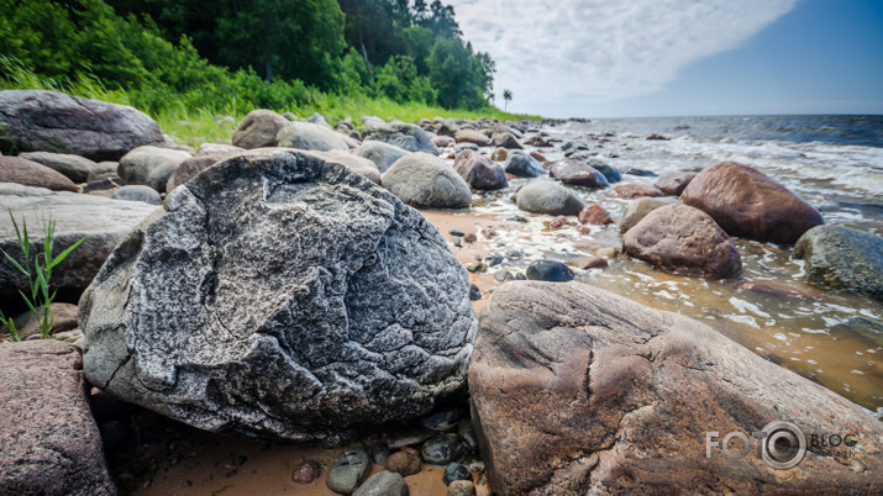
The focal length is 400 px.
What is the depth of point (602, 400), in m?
0.694
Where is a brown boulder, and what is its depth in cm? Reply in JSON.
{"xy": [751, 204], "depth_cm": 208.6}
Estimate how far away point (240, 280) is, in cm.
74.0
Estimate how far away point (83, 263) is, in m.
1.141
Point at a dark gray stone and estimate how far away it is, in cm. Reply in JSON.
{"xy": [280, 306], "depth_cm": 70.3}
